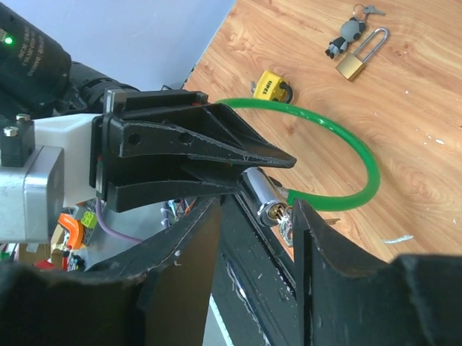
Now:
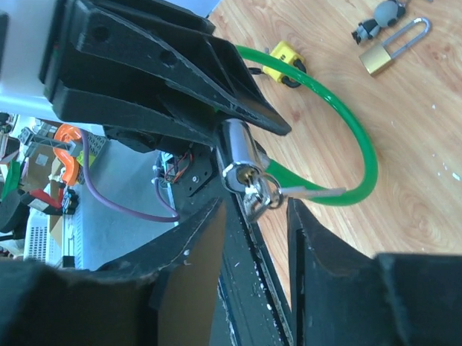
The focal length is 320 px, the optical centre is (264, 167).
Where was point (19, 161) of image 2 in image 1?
[9, 251]
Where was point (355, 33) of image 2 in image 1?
[328, 51]
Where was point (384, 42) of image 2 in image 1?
[353, 53]
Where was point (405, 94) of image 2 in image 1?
[380, 89]
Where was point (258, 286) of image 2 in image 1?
[285, 290]
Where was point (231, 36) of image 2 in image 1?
[217, 79]
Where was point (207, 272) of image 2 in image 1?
on the gripper
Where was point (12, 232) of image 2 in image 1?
hidden
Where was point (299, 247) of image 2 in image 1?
on the gripper
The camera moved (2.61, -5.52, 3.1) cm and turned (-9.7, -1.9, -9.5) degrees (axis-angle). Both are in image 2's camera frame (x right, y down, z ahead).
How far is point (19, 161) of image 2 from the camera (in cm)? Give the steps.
In image 1: (9, 251)
Lens distortion: small
Without the rotation = (9, 251) rotated by (9.7, 1.9, 9.5) degrees = (25, 154)
Shift in y = 154 − 161 = -7 px, too small to triangulate
Depth by eye ≈ 281.0 cm
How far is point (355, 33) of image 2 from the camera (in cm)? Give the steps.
In image 1: (328, 51)
Lens distortion: small
Without the rotation = (328, 51) rotated by (9.7, 1.9, 9.5) degrees = (369, -1)
Shift in y = -1 − 33 = -34 px
Pixels from centre = -1 − 167 = -168 px
Depth = (focal length × move down − pixels from centre × move ahead) ÷ shift = (320 × (-5.52) − (-168) × 3.1) ÷ (-34) = (-1766.4 − (-520.8)) ÷ (-34) = -1245.6 ÷ (-34) = 36.6 cm
